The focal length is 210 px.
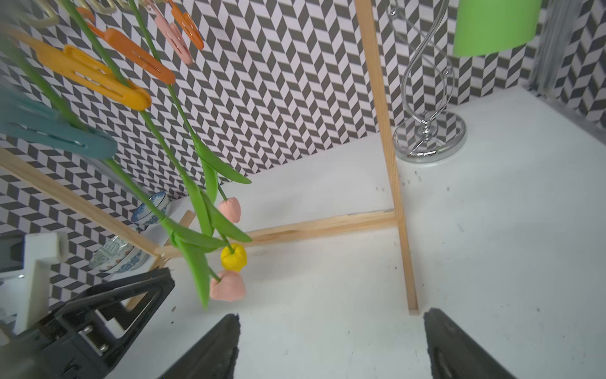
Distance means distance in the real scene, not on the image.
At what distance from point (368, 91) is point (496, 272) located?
0.400 meters

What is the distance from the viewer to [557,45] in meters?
0.380

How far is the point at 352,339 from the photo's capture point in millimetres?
274

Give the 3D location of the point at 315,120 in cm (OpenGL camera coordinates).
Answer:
(-0.5, 18.7, -54.4)

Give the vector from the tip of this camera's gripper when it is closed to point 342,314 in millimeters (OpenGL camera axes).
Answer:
(33, -102, -203)

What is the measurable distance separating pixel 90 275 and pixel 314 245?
2.391 feet

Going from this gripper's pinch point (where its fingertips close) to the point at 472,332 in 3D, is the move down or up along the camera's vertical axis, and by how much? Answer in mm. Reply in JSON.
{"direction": "down", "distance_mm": 89}

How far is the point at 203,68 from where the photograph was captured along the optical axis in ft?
1.578

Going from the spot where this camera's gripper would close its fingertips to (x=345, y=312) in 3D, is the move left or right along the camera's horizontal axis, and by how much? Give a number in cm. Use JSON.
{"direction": "right", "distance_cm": 3.7}

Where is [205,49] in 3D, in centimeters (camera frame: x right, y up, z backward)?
(-24.4, 30.0, -45.4)

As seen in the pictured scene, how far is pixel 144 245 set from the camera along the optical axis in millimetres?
519

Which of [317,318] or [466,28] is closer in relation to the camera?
[466,28]

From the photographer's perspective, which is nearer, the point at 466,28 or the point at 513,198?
the point at 466,28

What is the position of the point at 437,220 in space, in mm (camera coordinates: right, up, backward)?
(187, -32, -332)

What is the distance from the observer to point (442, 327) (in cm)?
7.0

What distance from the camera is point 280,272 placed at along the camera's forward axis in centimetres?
37.8

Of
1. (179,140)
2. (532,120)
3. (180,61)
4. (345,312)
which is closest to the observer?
(345,312)

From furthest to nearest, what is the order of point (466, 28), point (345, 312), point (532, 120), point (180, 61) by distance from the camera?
point (180, 61) → point (532, 120) → point (345, 312) → point (466, 28)

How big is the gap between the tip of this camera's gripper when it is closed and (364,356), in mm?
216

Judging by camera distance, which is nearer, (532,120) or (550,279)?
(550,279)

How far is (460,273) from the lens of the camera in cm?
27.7

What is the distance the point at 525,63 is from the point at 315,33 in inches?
16.50

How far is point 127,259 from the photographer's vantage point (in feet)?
1.802

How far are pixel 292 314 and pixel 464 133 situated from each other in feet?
1.398

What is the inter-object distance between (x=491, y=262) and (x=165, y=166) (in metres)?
0.853

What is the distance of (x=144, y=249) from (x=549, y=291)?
2.446 ft

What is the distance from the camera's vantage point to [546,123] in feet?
1.204
